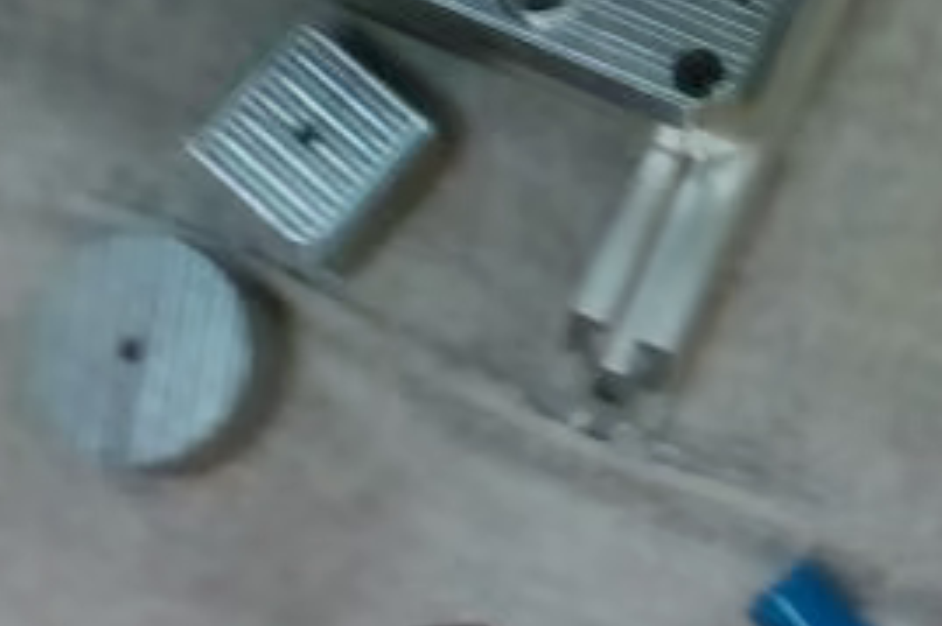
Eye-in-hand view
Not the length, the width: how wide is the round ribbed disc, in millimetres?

50mm

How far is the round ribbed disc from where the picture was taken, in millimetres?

451mm

